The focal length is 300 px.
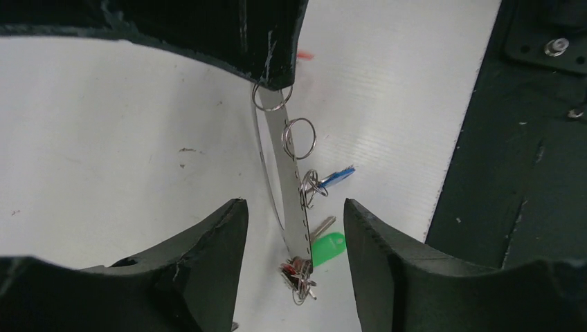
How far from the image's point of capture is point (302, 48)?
276 millimetres

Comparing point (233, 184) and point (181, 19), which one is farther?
point (233, 184)

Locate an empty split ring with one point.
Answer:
[299, 138]

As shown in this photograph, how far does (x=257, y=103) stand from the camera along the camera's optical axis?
28.4cm

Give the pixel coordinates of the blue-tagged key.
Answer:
(337, 177)

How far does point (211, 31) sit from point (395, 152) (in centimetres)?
19.2

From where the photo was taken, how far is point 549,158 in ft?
0.765

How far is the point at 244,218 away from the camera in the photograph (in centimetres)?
14.3

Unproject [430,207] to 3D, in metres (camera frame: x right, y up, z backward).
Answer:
(0.111, -0.032, -0.250)

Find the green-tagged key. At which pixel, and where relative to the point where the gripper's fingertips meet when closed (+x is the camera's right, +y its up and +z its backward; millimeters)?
(327,247), offset (28, -50, -115)

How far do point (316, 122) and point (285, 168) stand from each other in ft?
0.163

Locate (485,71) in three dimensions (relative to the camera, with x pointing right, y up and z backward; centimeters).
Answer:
(15.5, 8.0, -24.5)

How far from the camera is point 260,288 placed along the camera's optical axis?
0.276m

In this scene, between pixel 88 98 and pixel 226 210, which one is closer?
pixel 226 210

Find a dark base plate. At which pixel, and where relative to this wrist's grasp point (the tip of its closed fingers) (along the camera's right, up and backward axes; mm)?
[512, 173], offset (174, 15, -89)

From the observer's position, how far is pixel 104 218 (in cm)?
31.2

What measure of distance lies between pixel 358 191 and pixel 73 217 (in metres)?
0.302

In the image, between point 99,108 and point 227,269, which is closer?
point 227,269

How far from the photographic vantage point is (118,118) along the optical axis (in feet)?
1.025

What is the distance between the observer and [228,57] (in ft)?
0.392

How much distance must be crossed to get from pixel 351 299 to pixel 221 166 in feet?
0.554
